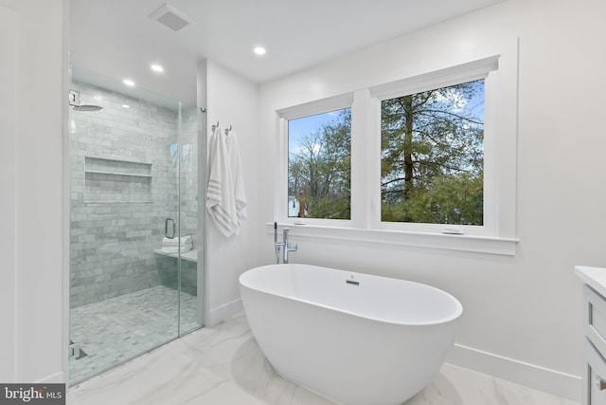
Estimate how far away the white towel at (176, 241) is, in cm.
251.0
